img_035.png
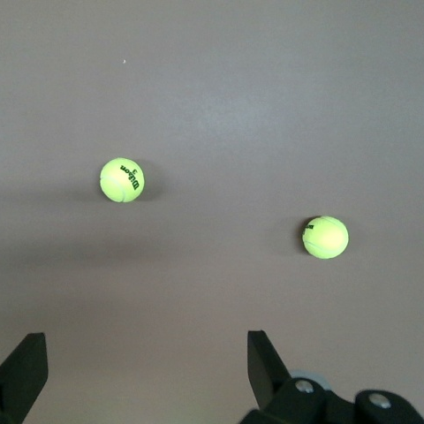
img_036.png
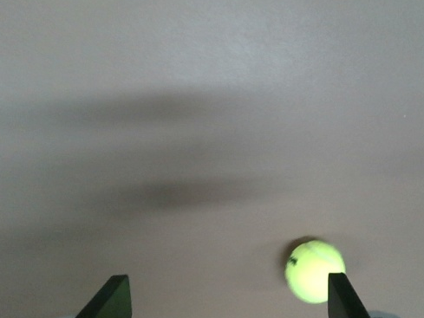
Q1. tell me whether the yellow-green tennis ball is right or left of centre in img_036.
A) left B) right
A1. B)

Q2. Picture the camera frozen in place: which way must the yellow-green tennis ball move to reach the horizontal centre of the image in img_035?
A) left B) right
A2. B)

